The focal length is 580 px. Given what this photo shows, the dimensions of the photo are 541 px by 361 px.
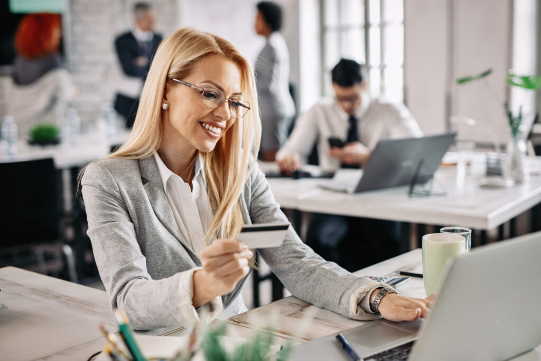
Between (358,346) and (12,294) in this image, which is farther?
(12,294)

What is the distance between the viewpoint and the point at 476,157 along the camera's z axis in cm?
312

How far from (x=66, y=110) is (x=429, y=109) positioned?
312cm

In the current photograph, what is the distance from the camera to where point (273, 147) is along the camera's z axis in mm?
4738

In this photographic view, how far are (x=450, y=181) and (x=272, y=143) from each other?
2274mm

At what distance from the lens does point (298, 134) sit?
339cm

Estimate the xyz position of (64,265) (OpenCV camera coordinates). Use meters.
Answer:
(-1.19, 0.49, 3.37)

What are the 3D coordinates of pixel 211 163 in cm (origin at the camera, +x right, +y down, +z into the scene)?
(-15, -4, 148)

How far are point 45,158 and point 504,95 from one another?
321 cm

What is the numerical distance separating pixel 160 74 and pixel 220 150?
0.26 meters

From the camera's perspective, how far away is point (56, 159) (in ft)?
12.1

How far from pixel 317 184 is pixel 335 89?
77 cm

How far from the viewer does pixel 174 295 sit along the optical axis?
3.27ft

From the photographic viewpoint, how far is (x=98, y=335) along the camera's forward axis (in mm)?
1038

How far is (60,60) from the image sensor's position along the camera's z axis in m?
5.09

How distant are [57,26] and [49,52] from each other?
0.24 m

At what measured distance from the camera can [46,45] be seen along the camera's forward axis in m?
5.04

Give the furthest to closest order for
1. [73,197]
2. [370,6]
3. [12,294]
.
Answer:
[370,6] > [73,197] > [12,294]

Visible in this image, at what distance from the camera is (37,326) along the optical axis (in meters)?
1.08

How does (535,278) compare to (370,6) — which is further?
(370,6)

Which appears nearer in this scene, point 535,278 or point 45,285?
point 535,278

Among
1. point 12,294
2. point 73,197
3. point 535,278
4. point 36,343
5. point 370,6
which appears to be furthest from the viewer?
point 370,6

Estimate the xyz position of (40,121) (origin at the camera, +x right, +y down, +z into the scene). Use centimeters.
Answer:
(-198, -51, 505)
